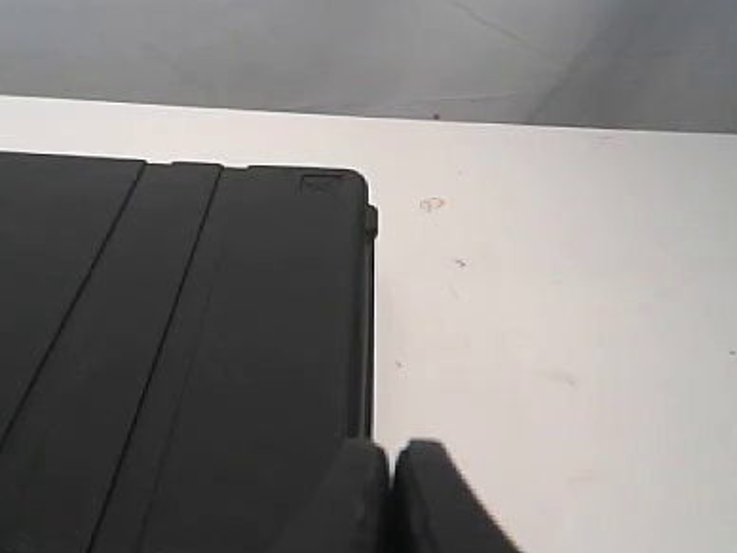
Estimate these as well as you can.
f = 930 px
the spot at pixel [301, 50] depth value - 0.952 m
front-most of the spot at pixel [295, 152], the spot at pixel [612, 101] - the spot at pixel [295, 152]
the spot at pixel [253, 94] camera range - 0.975 m
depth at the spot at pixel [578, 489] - 0.379 m
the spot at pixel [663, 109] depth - 0.980 m
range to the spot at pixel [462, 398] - 0.424 m
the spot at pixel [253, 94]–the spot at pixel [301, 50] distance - 0.069 m
